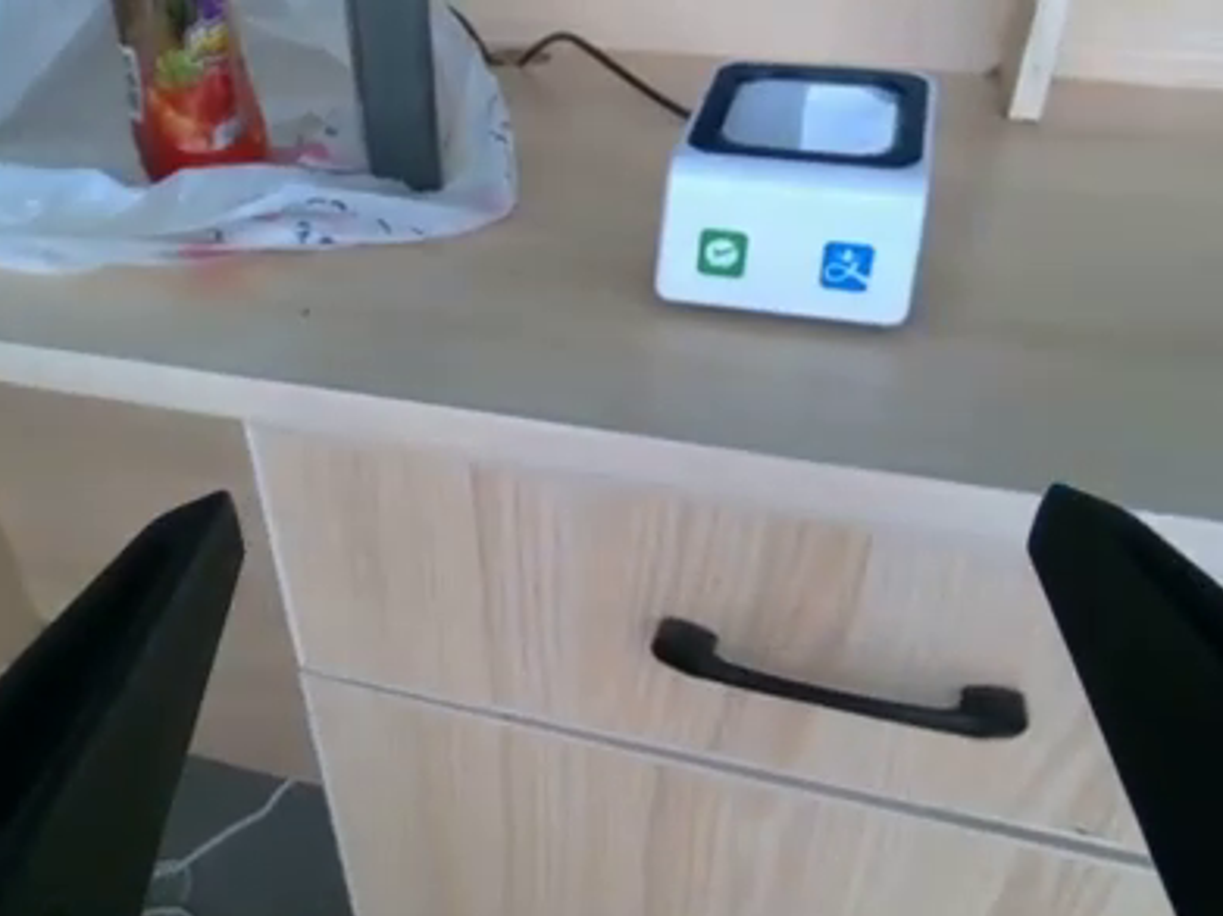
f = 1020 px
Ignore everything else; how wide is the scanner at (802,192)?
8.8 centimeters

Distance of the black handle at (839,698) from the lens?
35.6 centimeters

